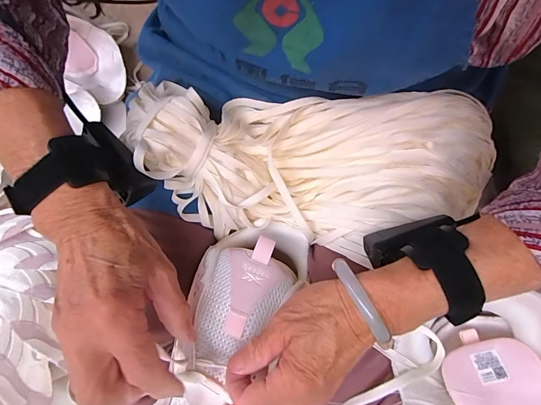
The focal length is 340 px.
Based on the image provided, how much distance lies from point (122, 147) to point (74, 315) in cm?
14.4

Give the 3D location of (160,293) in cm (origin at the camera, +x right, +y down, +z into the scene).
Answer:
(-7.4, 6.1, 23.0)

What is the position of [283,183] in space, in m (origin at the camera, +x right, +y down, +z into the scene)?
(0.012, -0.018, 0.321)

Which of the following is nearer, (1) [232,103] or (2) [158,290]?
(2) [158,290]

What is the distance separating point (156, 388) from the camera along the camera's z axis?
0.692 feet

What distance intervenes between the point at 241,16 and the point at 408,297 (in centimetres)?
22.0

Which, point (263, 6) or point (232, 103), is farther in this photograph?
point (232, 103)

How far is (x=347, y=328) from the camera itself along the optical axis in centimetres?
21.6

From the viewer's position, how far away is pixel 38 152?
21.7 cm

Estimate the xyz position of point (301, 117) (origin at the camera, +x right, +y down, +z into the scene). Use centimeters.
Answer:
(2.9, -7.9, 31.7)

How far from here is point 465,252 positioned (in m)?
0.209

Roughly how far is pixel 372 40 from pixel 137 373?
256 millimetres

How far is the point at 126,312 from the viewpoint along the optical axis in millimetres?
197

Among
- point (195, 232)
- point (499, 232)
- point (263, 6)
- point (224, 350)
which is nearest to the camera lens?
point (499, 232)

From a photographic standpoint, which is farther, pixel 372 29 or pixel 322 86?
pixel 322 86

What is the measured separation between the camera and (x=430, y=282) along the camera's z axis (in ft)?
0.680

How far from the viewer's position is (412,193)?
29.8 cm

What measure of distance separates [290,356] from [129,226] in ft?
0.449

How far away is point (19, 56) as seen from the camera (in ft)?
0.730

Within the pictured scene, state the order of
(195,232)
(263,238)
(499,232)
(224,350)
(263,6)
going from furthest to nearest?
(195,232), (263,238), (224,350), (263,6), (499,232)

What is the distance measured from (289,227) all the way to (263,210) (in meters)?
0.033

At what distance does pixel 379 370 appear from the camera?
0.297m

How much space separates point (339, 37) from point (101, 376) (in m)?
0.263
